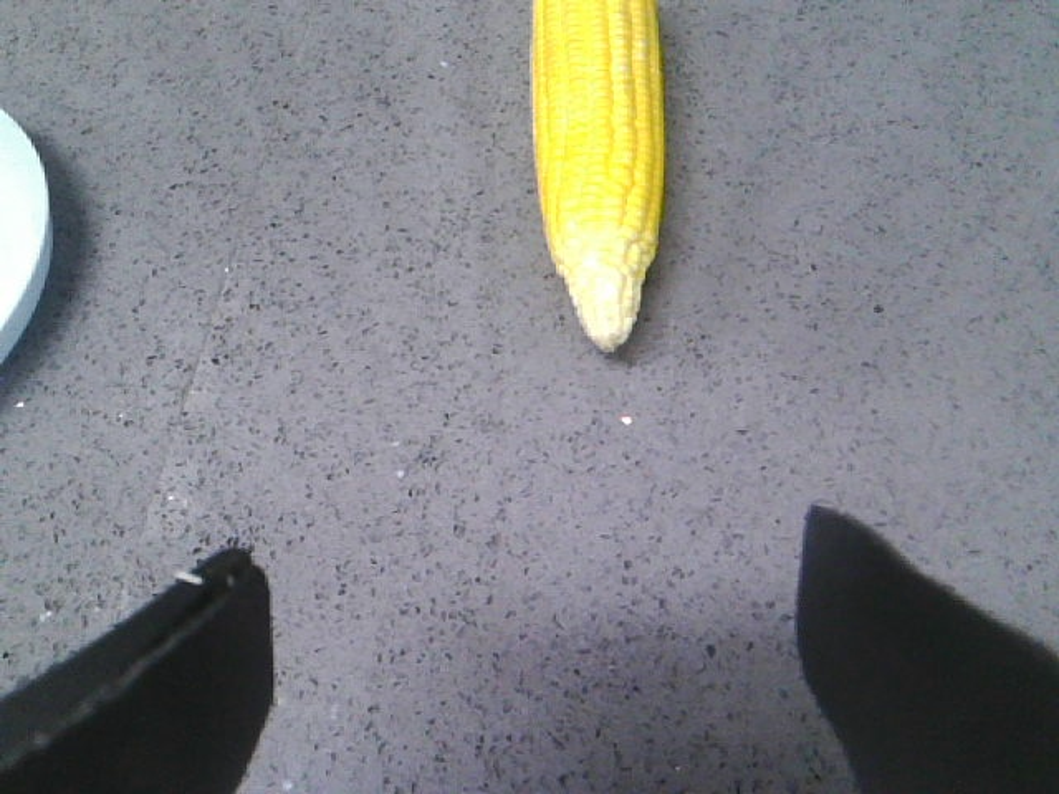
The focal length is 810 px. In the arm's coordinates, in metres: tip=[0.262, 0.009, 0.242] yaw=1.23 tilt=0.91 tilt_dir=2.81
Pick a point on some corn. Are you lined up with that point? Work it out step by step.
Corn: at (598, 50)
Going straight down, the gripper lands at: (553, 737)
Gap right in the picture ≈ 0.023 m
Gap up in the picture ≈ 0.219 m
Picture right, in the arm's axes = (cos(yaw), sin(yaw)) = (cos(1.23), sin(1.23)) = (0.334, 0.942)
Picture up, in the arm's axes = (-sin(yaw), cos(yaw)) = (-0.942, 0.334)
Move = gap right × picture right + gap up × picture up = 0.023 × (0.334, 0.942) + 0.219 × (-0.942, 0.334) = (-0.199, 0.095) m
New position = tip + move = (0.262, 0.009) + (-0.199, 0.095) = (0.063, 0.104) m
Distance to move = √((-0.199)² + 0.095²) = 0.221 m
Lined up (within 0.02 m)? 0.221 ≥ 0.02, so no
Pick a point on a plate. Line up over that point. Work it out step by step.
Plate: at (23, 189)
Going straight down, the gripper lands at: (553, 737)
Gap right in the picture ≈ -0.189 m
Gap up in the picture ≈ 0.186 m
Picture right, in the arm's axes = (cos(yaw), sin(yaw)) = (cos(1.23), sin(1.23)) = (0.334, 0.942)
Picture up, in the arm's axes = (-sin(yaw), cos(yaw)) = (-0.942, 0.334)
Move = gap right × picture right + gap up × picture up = -0.189 × (0.334, 0.942) + 0.186 × (-0.942, 0.334) = (-0.238, -0.116) m
New position = tip + move = (0.262, 0.009) + (-0.238, -0.116) = (0.024, -0.107) m
Distance to move = √((-0.238)² + (-0.116)²) = 0.265 m
Lined up already (within 0.02 m)? 0.265 ≥ 0.02, so no
